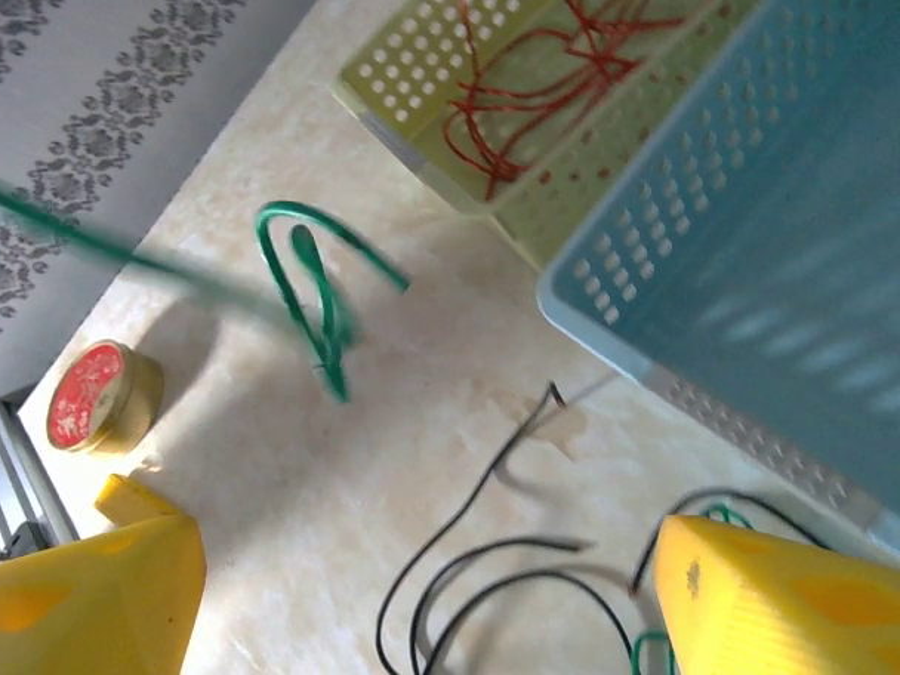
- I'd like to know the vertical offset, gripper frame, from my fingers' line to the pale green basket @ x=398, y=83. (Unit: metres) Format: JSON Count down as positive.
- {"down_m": -0.047}
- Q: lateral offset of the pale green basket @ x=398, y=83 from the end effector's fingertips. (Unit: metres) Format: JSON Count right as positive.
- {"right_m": -0.020}
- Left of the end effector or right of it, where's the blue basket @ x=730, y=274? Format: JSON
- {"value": "right"}
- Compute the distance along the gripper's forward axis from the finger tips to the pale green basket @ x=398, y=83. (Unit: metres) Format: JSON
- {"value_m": 0.405}
